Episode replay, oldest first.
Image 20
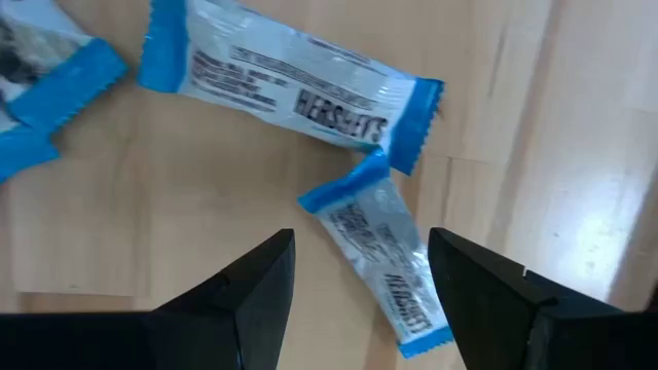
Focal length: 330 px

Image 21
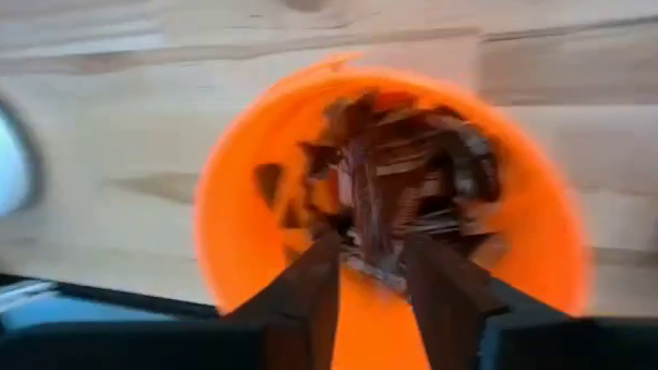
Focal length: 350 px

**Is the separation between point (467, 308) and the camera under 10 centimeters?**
Yes.

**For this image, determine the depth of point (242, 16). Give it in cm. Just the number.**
23.1

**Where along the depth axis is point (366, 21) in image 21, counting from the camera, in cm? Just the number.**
20.8

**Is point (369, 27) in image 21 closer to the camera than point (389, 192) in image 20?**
No.

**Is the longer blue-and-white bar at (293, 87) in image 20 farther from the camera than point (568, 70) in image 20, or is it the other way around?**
point (568, 70) in image 20

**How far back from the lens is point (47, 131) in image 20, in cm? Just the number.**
10.0

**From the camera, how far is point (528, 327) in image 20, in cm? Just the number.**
6.0

